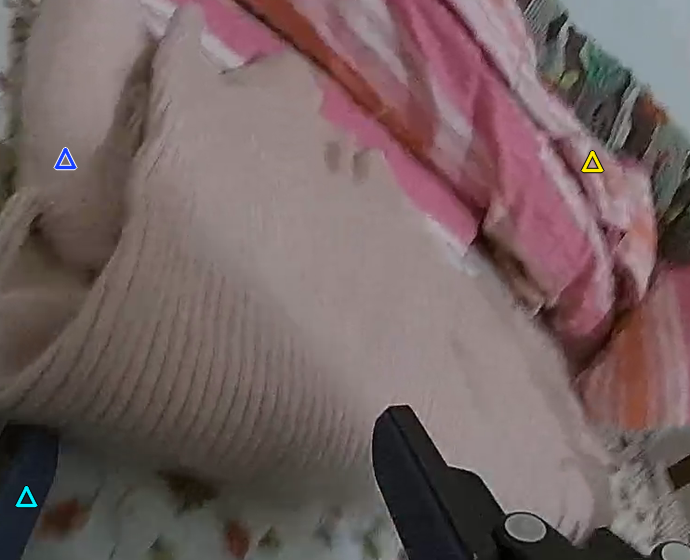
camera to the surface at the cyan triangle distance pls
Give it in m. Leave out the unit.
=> 0.080
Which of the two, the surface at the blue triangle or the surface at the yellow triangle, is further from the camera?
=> surface at the yellow triangle
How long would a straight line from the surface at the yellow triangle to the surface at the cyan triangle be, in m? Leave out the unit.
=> 0.624
